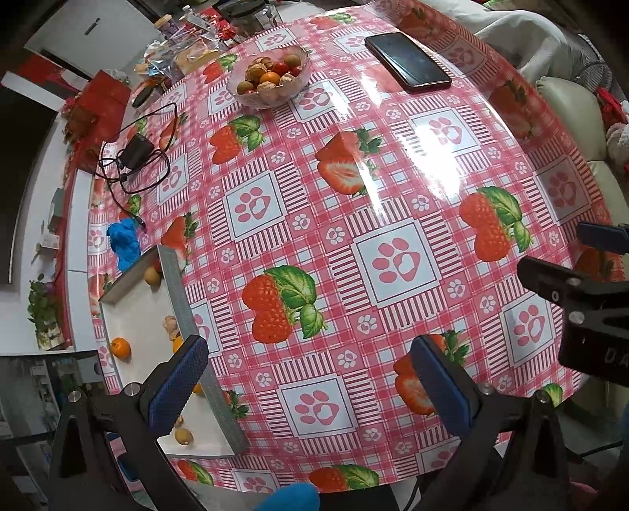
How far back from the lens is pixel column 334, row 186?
249 millimetres
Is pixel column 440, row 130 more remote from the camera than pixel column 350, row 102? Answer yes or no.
no
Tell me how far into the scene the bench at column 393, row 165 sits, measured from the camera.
235 millimetres
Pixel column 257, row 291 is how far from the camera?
260 millimetres
